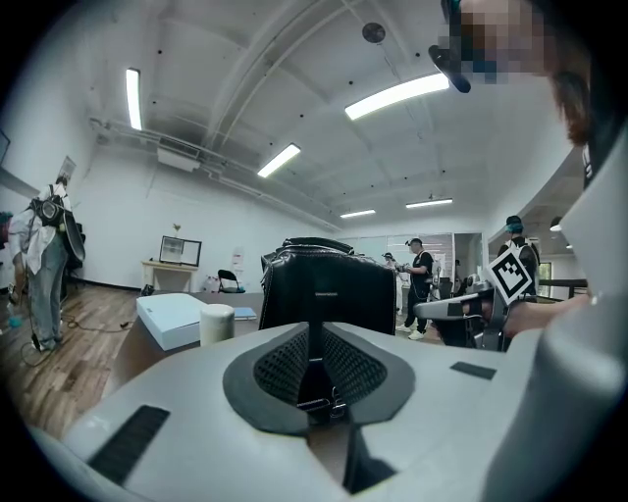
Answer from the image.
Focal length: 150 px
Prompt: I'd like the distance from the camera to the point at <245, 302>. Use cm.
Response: I'd estimate 91.2cm.

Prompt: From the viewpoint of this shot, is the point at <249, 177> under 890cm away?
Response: Yes.

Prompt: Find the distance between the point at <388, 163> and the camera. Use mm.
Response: 3444mm.

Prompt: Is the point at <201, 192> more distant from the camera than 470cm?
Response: No.

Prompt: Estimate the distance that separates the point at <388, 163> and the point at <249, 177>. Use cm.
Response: It's about 382.5cm.

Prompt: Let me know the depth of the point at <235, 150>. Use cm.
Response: That's 316.6cm.

